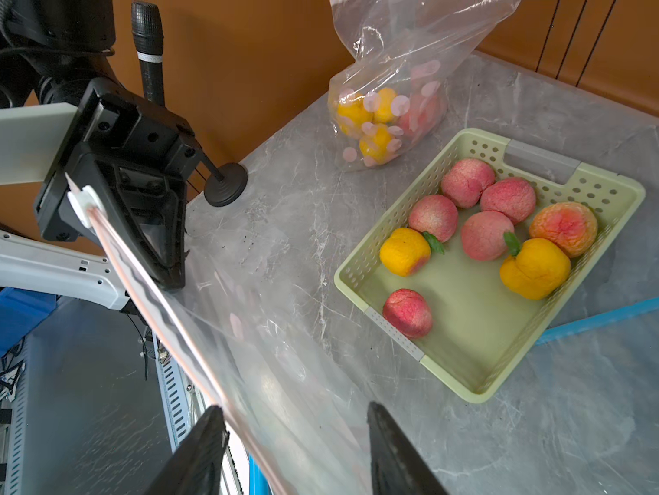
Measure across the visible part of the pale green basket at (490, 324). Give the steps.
Physical size ≈ 29.4 cm
Edges: (403, 347), (558, 154)
Size in the image = sqrt((558 - 403)^2 + (347 - 154)^2) = 248 px
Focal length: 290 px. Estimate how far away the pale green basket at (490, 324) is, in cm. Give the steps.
Depth = focal length * physical size / size in the image = 290 * 29.4 / 248 = 34.4 cm
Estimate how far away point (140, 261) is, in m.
0.16
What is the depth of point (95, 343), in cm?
63.1
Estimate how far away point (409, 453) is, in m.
0.07
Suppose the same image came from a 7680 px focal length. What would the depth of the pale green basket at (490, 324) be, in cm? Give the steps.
Depth = focal length * physical size / size in the image = 7680 * 29.4 / 248 = 910.5 cm
